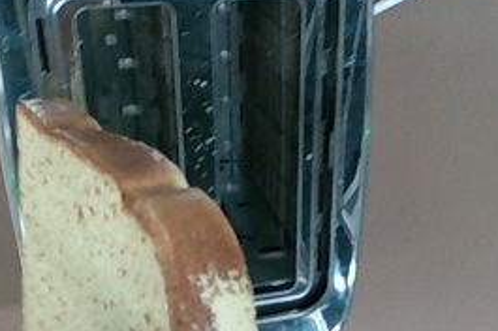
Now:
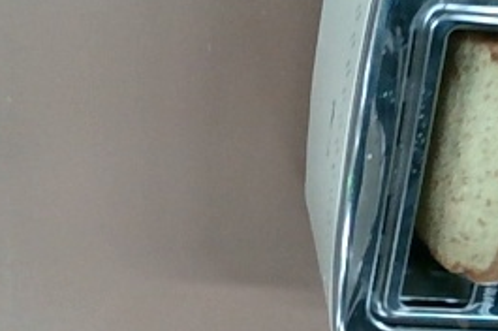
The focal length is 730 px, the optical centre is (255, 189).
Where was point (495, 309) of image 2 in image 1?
hidden
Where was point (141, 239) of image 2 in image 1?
out of view
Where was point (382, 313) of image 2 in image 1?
hidden
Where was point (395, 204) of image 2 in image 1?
hidden
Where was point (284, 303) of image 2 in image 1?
hidden
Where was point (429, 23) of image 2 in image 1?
[52, 8]
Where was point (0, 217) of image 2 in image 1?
out of view
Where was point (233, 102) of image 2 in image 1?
out of view
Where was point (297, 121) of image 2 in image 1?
hidden
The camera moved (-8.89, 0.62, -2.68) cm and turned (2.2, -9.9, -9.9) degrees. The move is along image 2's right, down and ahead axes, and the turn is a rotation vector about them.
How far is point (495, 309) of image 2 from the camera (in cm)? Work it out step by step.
In image 1: hidden, so can't triangulate
Depth by eye ≈ 36.9 cm
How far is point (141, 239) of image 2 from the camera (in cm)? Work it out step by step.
In image 1: out of view, so can't triangulate
Depth by eye ≈ 53.9 cm
